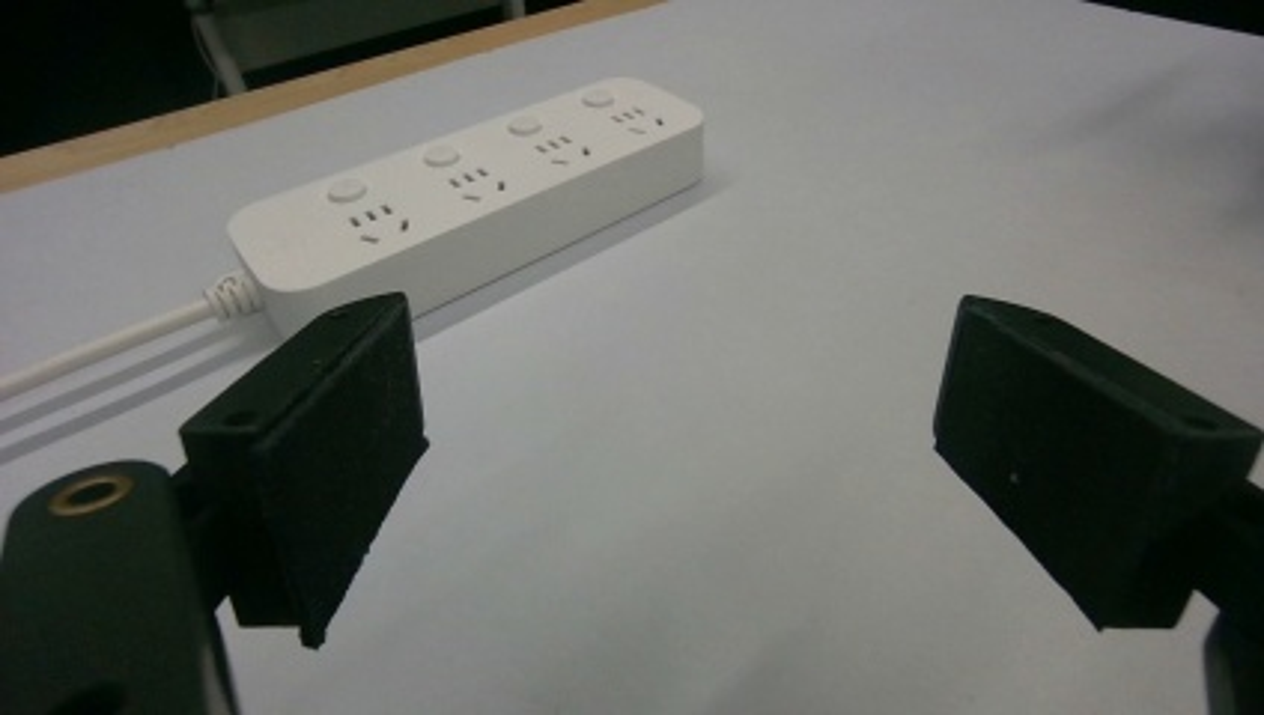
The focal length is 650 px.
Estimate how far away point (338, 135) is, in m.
0.36
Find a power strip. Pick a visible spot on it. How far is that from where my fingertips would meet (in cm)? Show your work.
Where the fingertips would meet: at (660, 329), depth: about 10.8 cm
Power strip: at (433, 218), depth: about 24.5 cm
Forward = object depth - fingertip depth = 24.5 - 10.8 = 13.7 cm
Right of the fingertips: about -8.0 cm
Down from the fingertips: about -4.8 cm
Distance = sqrt(forward^2 + right^2 + down^2) = sqrt(13.7^2 + (-8.0)^2 + (-4.8)^2) = 16.6 cm
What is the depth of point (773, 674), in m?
0.16
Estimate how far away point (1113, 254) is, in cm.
27.4
